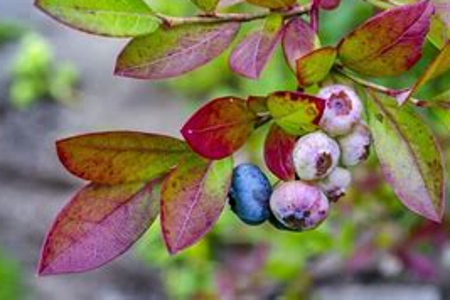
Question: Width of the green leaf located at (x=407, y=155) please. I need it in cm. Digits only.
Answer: 1.4

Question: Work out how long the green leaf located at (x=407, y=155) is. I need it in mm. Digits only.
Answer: 34

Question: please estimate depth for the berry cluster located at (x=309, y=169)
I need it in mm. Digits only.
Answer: 304

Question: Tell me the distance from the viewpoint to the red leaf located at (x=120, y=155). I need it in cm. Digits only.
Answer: 32.0

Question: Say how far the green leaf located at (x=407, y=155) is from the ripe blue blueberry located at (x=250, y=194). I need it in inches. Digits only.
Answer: 1.5

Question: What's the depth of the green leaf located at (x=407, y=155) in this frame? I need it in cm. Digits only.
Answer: 32.0

